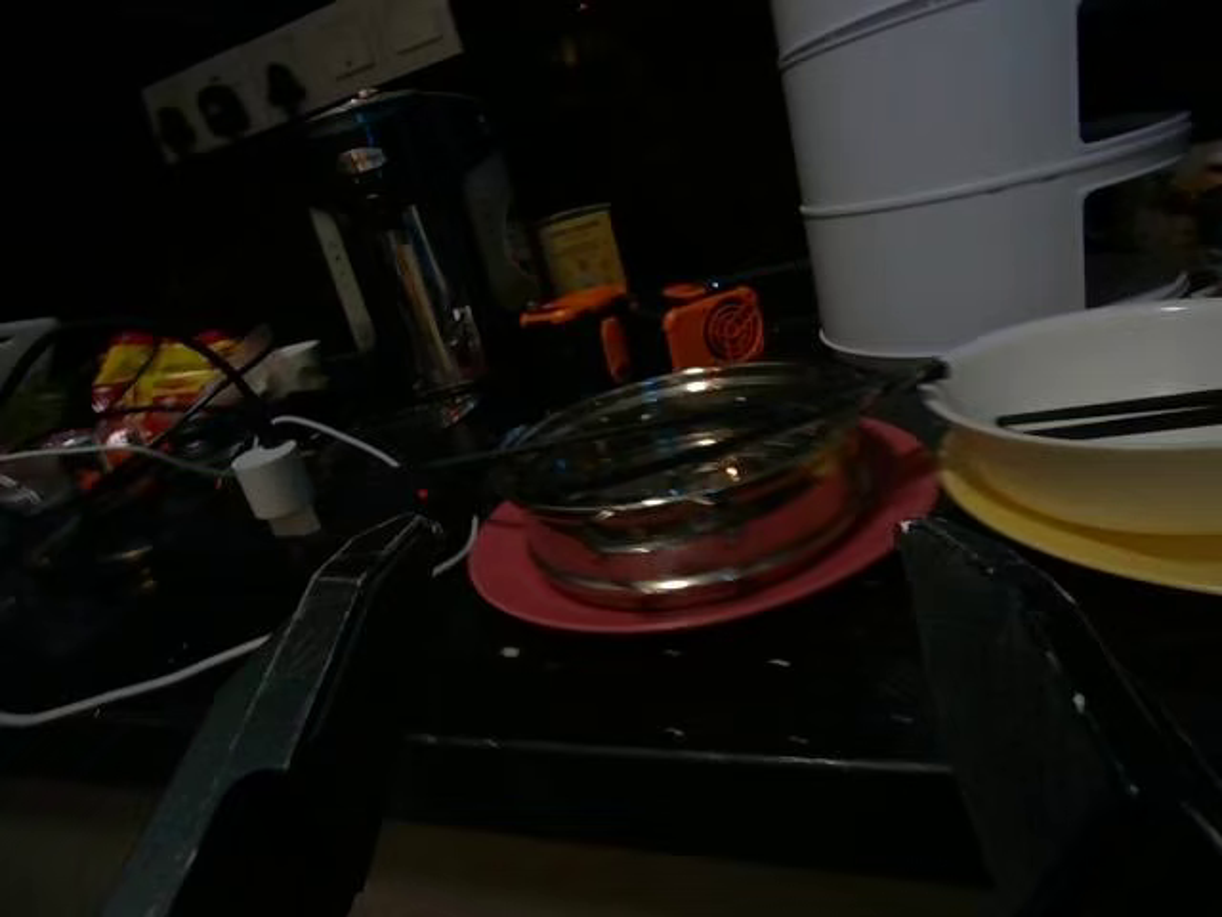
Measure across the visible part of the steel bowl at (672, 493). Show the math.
Real span ≈ 14.4 cm
Endpoints: (526, 534), (857, 442)
Apparent span = sqrt((857 - 526)^2 + (534 - 442)^2) = 344 px
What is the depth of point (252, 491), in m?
0.412
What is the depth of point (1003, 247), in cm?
46.2
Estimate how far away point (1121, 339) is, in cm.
34.1
